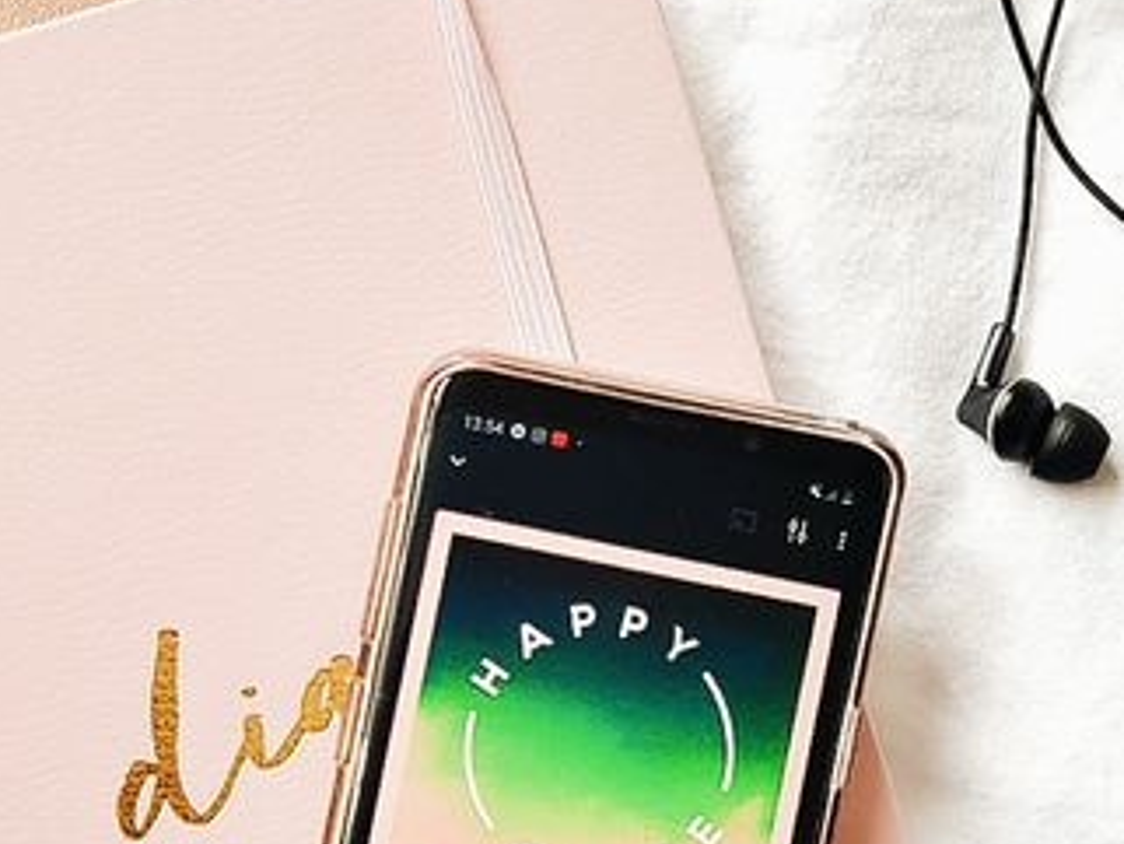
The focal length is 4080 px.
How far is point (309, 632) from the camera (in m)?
0.624
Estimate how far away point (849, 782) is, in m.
0.626
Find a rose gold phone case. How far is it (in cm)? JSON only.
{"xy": [348, 824], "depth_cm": 61.3}
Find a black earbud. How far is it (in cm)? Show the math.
Location: (1031, 418)
Edge pixels: (975, 372), (1094, 471)
Apparent size = sqrt((1094 - 975)**2 + (471 - 372)**2) = 155 px
True size ~ 2.4 cm
Depth = focal length * true size / apparent size = 4080 * 2.4 / 155 = 63.2 cm
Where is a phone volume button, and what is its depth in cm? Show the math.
Location: (383, 565)
Edge pixels: (362, 670), (397, 495)
Apparent size = sqrt((397 - 362)**2 + (670 - 495)**2) = 178 px
True size ~ 2.7 cm
Depth = focal length * true size / apparent size = 4080 * 2.7 / 178 = 61.9 cm
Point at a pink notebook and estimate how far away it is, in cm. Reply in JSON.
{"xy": [204, 541], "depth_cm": 62.4}
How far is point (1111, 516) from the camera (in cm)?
64.4
